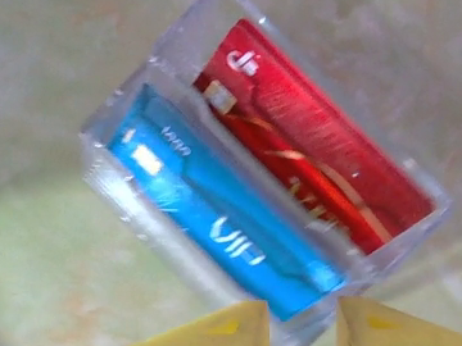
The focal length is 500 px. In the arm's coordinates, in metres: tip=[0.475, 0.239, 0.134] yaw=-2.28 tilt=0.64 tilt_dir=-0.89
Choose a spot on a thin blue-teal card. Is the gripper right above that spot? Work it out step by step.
Thin blue-teal card: at (220, 217)
Spot straight below the gripper: (272, 279)
Offset right in the picture ≈ -0.018 m
Offset up in the picture ≈ 0.021 m
Picture right, in the arm's axes = (cos(yaw), sin(yaw)) = (cos(-2.28), sin(-2.28)) = (-0.651, -0.759)
Picture up, in the arm's axes = (-sin(yaw), cos(yaw)) = (0.759, -0.651)
Move = offset right × picture right + offset up × picture up = -0.018 × (-0.651, -0.759) + 0.021 × (0.759, -0.651) = (0.028, 0.000) m
Goal = tip + move = (0.475, 0.239) + (0.028, 0.000) = (0.503, 0.239) m
Length of the move = √(0.028² + 0.000²) = 0.028 m
Lined up (within 0.02 m)? 0.028 ≥ 0.02, so no
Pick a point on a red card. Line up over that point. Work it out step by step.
Red card: at (309, 159)
Spot straight below the gripper: (272, 279)
Offset right in the picture ≈ 0.011 m
Offset up in the picture ≈ 0.038 m
Picture right, in the arm's axes = (cos(yaw), sin(yaw)) = (cos(-2.28), sin(-2.28)) = (-0.651, -0.759)
Picture up, in the arm's axes = (-sin(yaw), cos(yaw)) = (0.759, -0.651)
Move = offset right × picture right + offset up × picture up = 0.011 × (-0.651, -0.759) + 0.038 × (0.759, -0.651) = (0.022, -0.033) m
Goal = tip + move = (0.475, 0.239) + (0.022, -0.033) = (0.497, 0.206) m
Length of the move = √(0.022² + (-0.033)²) = 0.040 m
Lined up before moving (within 0.02 m)? 0.040 ≥ 0.02, so no
